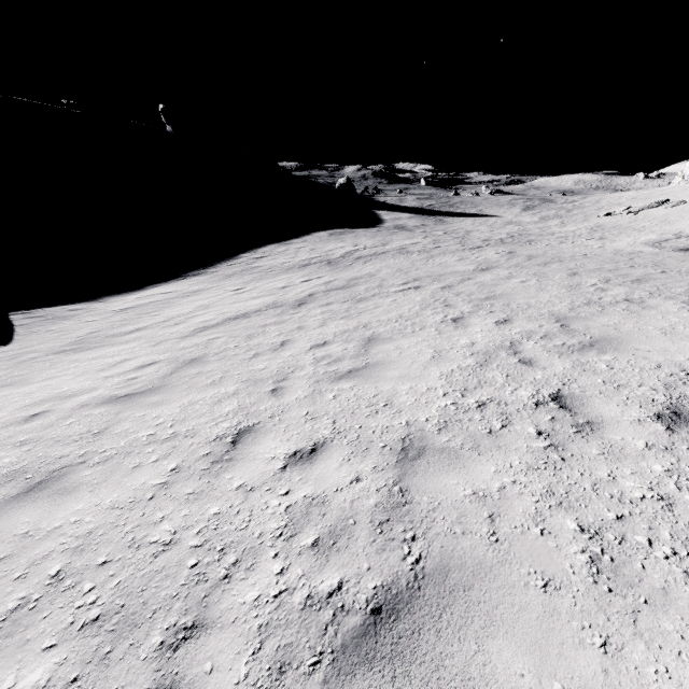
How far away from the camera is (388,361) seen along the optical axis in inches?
254

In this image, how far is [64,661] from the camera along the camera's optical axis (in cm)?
215

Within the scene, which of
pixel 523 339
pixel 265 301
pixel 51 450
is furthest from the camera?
pixel 265 301

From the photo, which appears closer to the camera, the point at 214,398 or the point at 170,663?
the point at 170,663

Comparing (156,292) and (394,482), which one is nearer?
(394,482)

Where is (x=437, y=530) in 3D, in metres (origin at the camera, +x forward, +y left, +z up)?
(2.78, -0.75, -1.50)

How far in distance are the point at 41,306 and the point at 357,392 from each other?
58.8 ft

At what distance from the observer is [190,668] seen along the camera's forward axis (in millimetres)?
2064

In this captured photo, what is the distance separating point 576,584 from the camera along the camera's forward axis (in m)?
2.28

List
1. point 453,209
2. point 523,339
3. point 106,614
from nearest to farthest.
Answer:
point 106,614 → point 523,339 → point 453,209

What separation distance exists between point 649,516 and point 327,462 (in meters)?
2.79

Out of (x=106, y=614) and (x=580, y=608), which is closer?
(x=580, y=608)

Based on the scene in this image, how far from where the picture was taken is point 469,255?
57.0 feet

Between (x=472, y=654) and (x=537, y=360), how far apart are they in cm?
471

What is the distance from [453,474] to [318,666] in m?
1.93

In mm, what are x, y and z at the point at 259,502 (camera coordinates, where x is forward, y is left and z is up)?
(3330, 817, -1525)

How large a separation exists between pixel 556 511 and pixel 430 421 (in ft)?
5.45

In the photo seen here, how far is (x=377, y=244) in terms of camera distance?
985 inches

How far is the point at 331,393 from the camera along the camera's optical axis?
5.44 m

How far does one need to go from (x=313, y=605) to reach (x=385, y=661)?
0.56m

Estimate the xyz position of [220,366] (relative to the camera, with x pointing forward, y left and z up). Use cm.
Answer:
(739, 267, -47)

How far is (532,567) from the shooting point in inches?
94.9

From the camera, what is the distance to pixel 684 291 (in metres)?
8.47
